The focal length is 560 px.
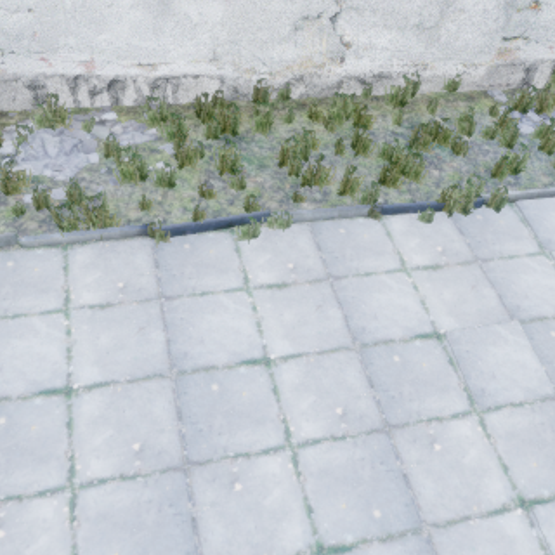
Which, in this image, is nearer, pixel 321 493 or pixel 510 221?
pixel 321 493

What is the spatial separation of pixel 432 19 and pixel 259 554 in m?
7.94

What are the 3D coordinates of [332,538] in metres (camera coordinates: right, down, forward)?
(0.48, 2.29, 4.66)

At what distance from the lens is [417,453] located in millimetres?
5276

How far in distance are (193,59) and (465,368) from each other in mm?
5763

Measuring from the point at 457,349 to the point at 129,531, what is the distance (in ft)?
12.6

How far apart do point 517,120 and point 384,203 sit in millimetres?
3016

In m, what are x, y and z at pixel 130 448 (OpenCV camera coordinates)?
(-1.36, 1.60, 5.04)

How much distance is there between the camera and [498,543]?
477 centimetres

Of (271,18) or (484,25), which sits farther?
(484,25)

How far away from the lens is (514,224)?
7.69 metres

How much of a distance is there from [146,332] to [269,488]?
2.12m

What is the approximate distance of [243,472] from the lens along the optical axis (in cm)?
499

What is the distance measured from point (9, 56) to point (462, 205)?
639cm

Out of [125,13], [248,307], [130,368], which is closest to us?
[130,368]

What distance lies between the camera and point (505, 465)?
5.28 metres

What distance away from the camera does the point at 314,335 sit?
6107mm

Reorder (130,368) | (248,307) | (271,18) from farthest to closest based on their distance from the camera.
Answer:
(271,18) > (248,307) > (130,368)

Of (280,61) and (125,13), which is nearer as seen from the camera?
(125,13)

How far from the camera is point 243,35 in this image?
27.1 ft

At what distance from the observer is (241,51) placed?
842 centimetres

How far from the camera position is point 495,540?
4.78 m

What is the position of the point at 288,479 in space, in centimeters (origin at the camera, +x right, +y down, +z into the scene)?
(11, 188, 498)
